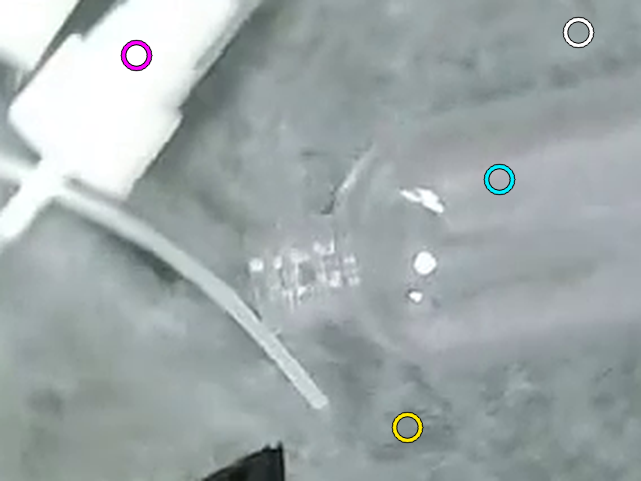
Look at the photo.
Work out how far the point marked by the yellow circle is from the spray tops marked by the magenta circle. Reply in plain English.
Around 8.7 cm, point to point.
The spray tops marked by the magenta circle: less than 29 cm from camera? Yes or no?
Yes.
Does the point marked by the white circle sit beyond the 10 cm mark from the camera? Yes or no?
Yes.
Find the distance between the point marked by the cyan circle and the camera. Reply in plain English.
Maybe 18.7 cm.
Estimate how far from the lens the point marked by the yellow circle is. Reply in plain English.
Estimated at 20.0 cm.
